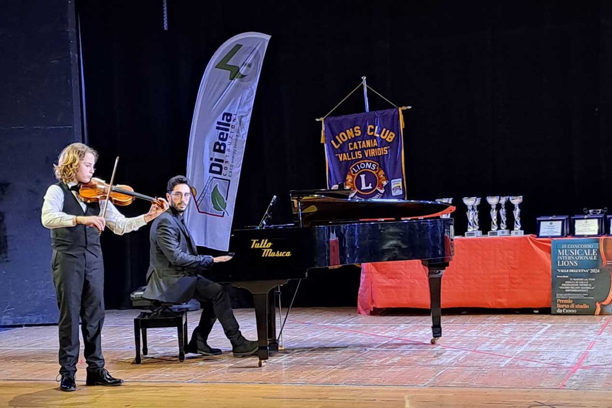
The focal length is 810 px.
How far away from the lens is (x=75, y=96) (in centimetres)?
782

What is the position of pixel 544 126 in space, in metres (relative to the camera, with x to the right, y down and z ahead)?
(2.22, -0.72, 7.57)

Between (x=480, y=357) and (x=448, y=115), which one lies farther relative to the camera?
(x=448, y=115)

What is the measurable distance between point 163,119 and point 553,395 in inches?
235

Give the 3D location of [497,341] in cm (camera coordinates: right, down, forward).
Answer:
(132, 94, 558)

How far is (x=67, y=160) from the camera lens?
4.38 m

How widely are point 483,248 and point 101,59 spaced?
467cm

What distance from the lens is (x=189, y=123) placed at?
28.6 feet

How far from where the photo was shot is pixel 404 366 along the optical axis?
473cm

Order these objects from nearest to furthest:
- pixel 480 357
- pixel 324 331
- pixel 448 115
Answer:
pixel 480 357 → pixel 324 331 → pixel 448 115

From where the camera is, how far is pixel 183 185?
537 cm

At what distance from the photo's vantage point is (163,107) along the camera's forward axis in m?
8.76

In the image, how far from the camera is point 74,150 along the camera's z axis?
436 centimetres

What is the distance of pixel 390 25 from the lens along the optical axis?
805cm

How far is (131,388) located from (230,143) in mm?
4070

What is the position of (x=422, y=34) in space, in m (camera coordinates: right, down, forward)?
(1.14, -1.67, 7.98)

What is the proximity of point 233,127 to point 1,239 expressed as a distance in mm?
2472

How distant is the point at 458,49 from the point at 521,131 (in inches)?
39.4

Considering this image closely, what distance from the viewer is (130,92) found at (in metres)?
8.84

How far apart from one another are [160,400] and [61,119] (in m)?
4.36

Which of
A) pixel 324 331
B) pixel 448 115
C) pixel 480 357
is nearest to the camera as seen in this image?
pixel 480 357

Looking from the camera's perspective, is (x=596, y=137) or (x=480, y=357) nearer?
(x=480, y=357)
